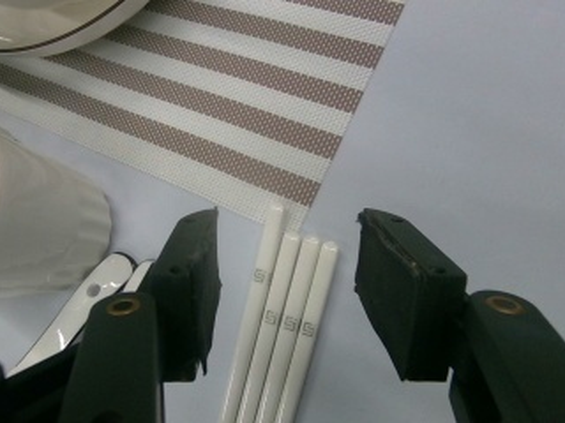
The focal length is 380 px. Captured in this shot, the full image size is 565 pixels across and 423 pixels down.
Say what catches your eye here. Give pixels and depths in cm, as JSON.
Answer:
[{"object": "blue mat", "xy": [498, 106], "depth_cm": 16.0}]

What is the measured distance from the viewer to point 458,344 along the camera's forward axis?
72 millimetres

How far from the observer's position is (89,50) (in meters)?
0.21

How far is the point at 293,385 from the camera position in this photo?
147mm

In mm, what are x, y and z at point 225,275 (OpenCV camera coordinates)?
(-25, 28, 166)

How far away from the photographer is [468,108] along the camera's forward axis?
0.532 ft

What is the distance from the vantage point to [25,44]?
19.2 cm

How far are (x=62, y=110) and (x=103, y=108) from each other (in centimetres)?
2.6

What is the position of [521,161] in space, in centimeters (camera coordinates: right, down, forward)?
(9.2, -1.9, 15.4)

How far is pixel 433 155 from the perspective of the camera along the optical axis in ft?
0.53

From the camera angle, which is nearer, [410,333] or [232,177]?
[410,333]

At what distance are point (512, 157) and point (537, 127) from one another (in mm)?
15

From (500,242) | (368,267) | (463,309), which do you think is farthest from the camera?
(500,242)

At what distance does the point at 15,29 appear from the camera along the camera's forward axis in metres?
0.21

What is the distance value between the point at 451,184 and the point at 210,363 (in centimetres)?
12.2

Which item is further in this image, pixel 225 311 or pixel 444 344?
pixel 225 311

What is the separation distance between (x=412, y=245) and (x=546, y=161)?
10.7 centimetres

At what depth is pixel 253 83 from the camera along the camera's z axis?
183 mm
